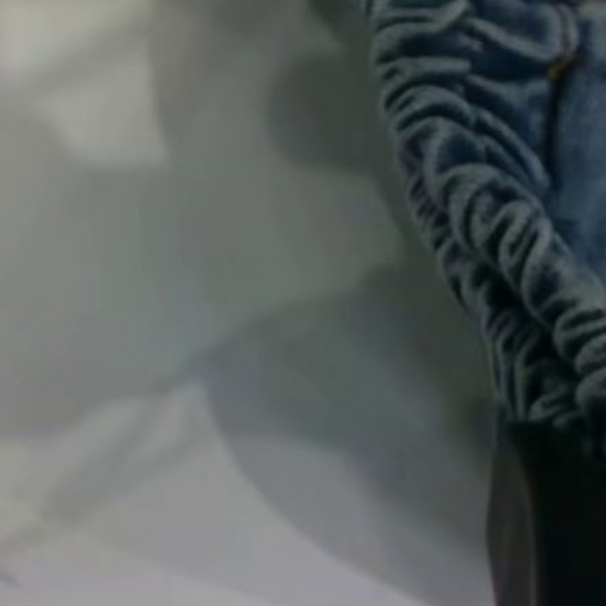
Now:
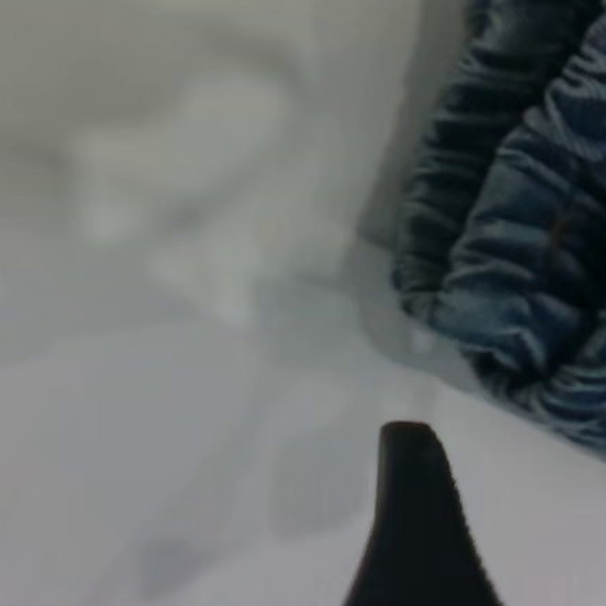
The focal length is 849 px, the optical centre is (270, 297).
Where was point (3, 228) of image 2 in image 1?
out of view
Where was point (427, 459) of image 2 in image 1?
on the gripper
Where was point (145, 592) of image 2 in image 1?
out of view
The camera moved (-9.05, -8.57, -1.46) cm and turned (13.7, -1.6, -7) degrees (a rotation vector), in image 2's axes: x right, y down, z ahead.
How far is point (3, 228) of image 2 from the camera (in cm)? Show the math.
Match in image 1: out of view, so can't triangulate
Estimated depth ≈ 15.6 cm
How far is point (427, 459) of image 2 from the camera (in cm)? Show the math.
Match in image 1: it moves with the camera, so can't triangulate
Estimated depth ≈ 11.3 cm
